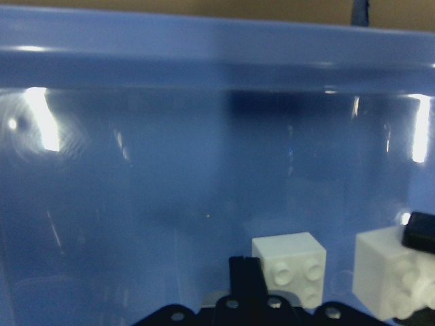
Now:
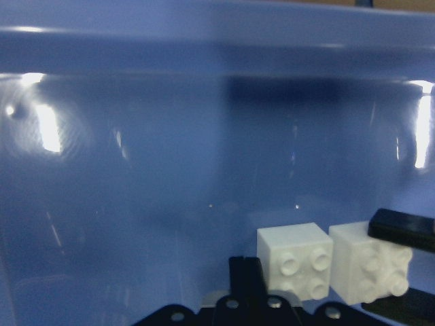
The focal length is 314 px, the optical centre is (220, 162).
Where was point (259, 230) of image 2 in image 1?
[253, 240]
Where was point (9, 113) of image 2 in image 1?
[11, 126]
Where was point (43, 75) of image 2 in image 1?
[46, 90]
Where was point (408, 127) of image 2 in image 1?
[402, 138]
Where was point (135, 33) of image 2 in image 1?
[137, 52]
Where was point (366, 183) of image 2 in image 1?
[360, 192]
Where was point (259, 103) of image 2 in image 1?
[257, 115]
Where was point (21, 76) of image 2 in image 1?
[24, 90]
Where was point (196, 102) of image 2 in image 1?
[195, 115]
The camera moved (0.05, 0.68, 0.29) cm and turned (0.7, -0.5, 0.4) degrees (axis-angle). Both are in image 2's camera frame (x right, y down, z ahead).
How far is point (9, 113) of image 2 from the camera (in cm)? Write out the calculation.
Match in image 1: (11, 126)
Lens distortion: small
Corrected for the turn = (11, 126) rotated by (-0.7, 0.5, -0.4) degrees = (15, 132)
Disparity in y = 132 - 113 = 19 px
Pixels from centre = 132 - 162 = -30 px
Depth = (focal length · move down - pixels from centre · move ahead) / disparity = (314 · 0.68 - (-30) · 0.29) / 19 = (213.52 - (-8.7)) / 19 = 222.22 / 19 = 11.7 cm
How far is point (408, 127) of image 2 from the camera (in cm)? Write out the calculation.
Match in image 1: (402, 138)
Lens distortion: small
Corrected for the turn = (402, 138) rotated by (-0.7, 0.5, -0.4) degrees = (405, 140)
Disparity in y = 140 - 127 = 13 px
Pixels from centre = 140 - 162 = -22 px
Depth = (focal length · move down - pixels from centre · move ahead) / disparity = (314 · 0.68 - (-22) · 0.29) / 13 = (213.52 - (-6.38)) / 13 = 219.9 / 13 = 16.9 cm
